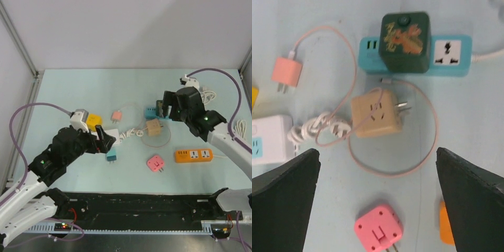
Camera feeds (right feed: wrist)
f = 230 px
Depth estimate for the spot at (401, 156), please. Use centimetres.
The spot at (401, 156) sits about 34.2 centimetres away.
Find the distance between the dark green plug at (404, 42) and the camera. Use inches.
Estimated at 10.1 inches.
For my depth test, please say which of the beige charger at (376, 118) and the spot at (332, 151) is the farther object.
That would be the spot at (332, 151).
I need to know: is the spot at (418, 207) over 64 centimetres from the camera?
No.
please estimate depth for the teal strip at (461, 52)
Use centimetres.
That's 29.8 centimetres.
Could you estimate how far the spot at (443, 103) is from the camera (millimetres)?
About 329 millimetres.
